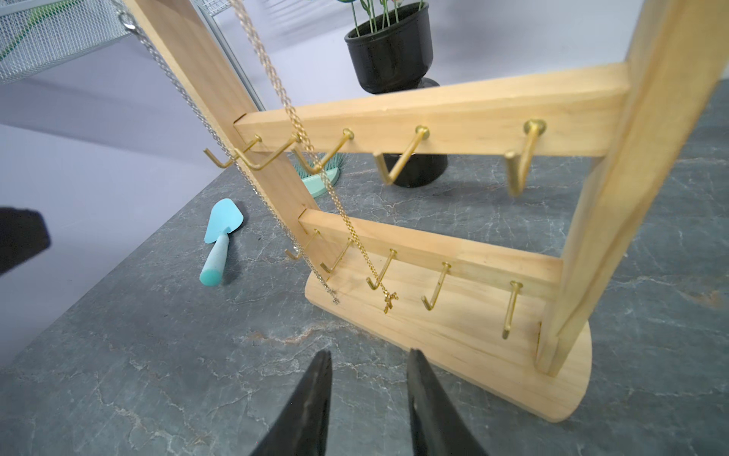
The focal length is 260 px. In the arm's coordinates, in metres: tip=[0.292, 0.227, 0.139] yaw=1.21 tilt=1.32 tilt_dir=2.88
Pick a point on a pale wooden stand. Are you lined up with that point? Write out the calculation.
Pale wooden stand: at (619, 113)
Where the gripper would land if lowered straight down: (431, 442)
Gap right in the picture ~ 0.091 m
Gap up in the picture ~ 0.034 m
Picture right, in the arm's axes = (cos(yaw), sin(yaw)) = (cos(1.21), sin(1.21)) = (0.353, 0.936)
Picture up, in the arm's axes = (-sin(yaw), cos(yaw)) = (-0.936, 0.353)
Move = gap right * picture right + gap up * picture up = 0.091 * (0.353, 0.936) + 0.034 * (-0.936, 0.353) = (0.000, 0.097) m
Target = tip + move = (0.292, 0.227) + (0.000, 0.097) = (0.292, 0.324) m
Length of the move = sqrt(0.000**2 + 0.097**2) = 0.097 m
Lined up (within 0.02 m)? 0.097 >= 0.02, so no
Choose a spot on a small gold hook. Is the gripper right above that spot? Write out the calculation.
Small gold hook: at (446, 266)
Where the gripper would land if lowered straight down: (431, 442)
Gap right in the picture ~ 0.038 m
Gap up in the picture ~ 0.067 m
Picture right, in the arm's axes = (cos(yaw), sin(yaw)) = (cos(1.21), sin(1.21)) = (0.353, 0.936)
Picture up, in the arm's axes = (-sin(yaw), cos(yaw)) = (-0.936, 0.353)
Move = gap right * picture right + gap up * picture up = 0.038 * (0.353, 0.936) + 0.067 * (-0.936, 0.353) = (-0.049, 0.059) m
Target = tip + move = (0.292, 0.227) + (-0.049, 0.059) = (0.243, 0.286) m
Length of the move = sqrt((-0.049)**2 + 0.059**2) = 0.077 m
Lined up (within 0.02 m)? 0.077 >= 0.02, so no
